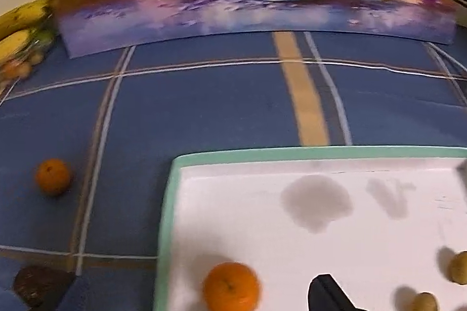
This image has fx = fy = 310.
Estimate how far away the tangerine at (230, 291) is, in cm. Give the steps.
Physical span ≈ 3.6 cm
Opposite edges: (203, 291), (259, 291)
Span in the image = 259 - 203 = 56 px
Distance from the camera = focal length × physical span / span in the image = 310 × 3.6 / 56 = 19.9 cm
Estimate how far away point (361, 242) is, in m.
0.212
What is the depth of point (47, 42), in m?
0.409
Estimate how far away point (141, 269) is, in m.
0.233
